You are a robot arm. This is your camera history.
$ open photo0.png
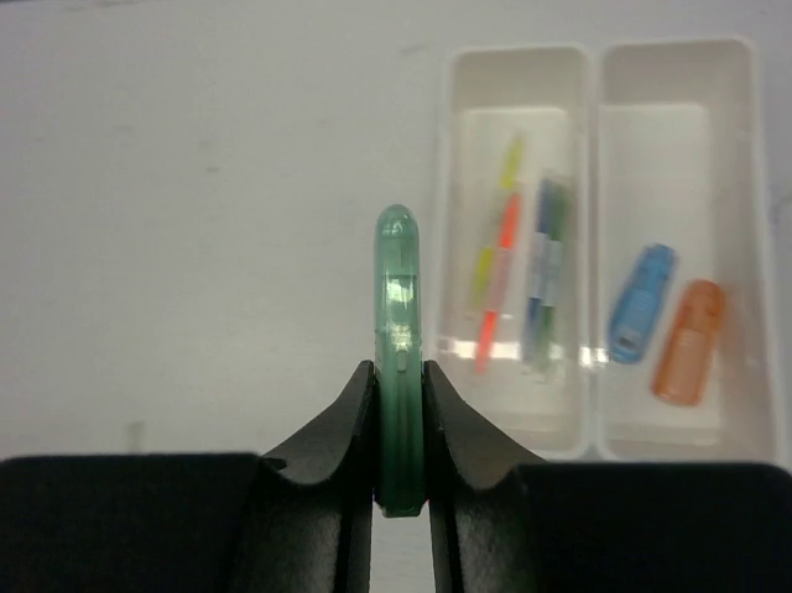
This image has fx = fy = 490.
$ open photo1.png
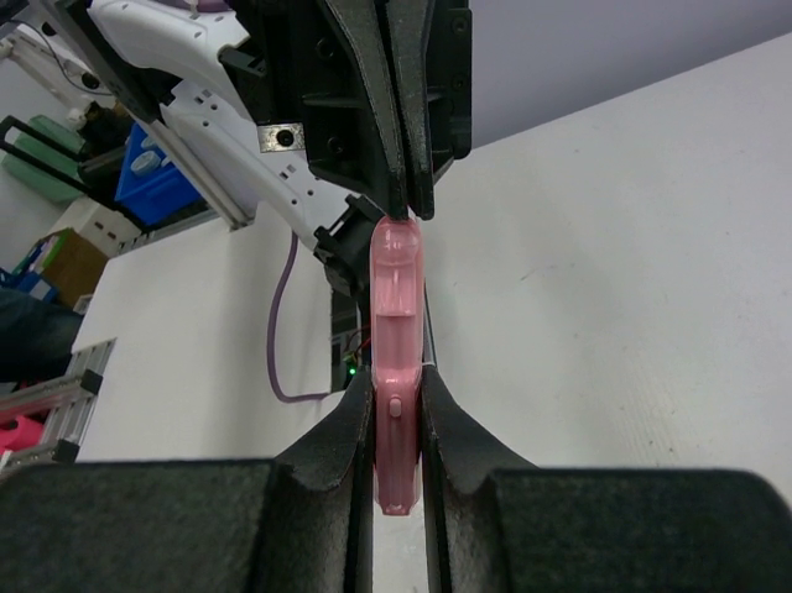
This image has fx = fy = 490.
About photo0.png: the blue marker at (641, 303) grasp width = 2.8 cm
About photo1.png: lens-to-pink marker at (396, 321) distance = 12.5 cm
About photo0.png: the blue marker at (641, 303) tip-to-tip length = 8.8 cm
